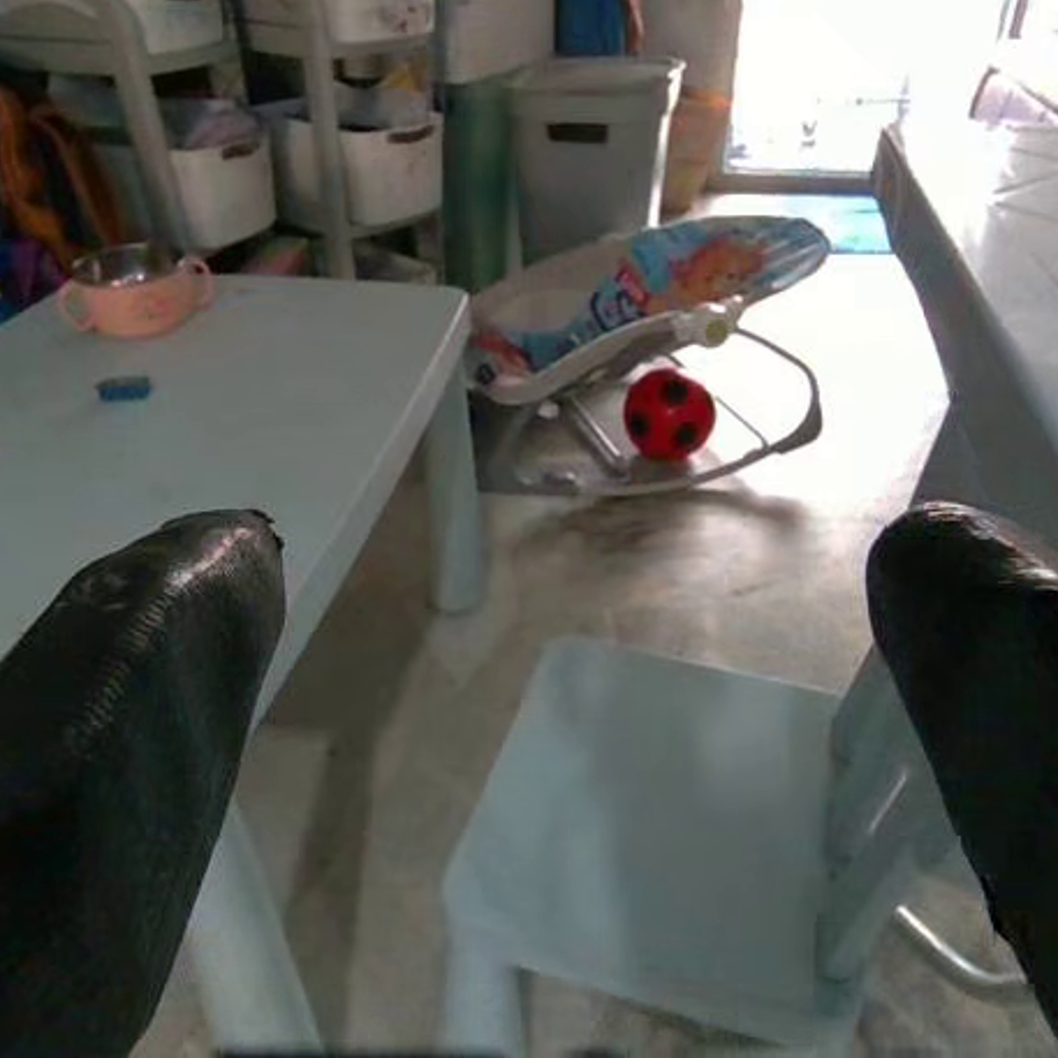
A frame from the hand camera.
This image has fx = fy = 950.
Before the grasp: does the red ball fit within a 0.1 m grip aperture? No
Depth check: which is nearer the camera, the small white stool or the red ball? The small white stool
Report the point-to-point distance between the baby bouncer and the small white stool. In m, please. 0.85 m
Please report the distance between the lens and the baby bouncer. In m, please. 1.34 m
